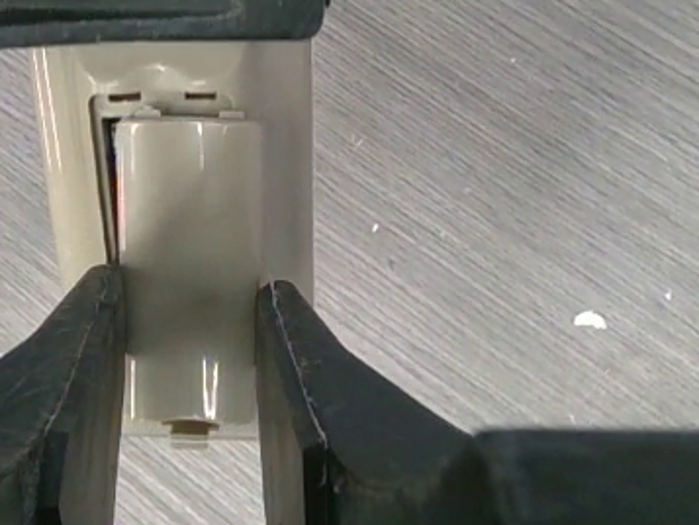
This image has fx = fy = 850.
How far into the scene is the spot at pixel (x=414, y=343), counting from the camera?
Maybe 33.4 cm.
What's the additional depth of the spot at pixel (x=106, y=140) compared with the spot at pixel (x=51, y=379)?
Around 4.2 cm, I think.
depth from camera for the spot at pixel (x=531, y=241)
I'd say 32.3 cm.
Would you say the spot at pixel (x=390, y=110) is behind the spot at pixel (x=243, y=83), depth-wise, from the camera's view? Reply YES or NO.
YES
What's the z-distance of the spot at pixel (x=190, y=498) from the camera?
Somewhere near 35.6 cm.
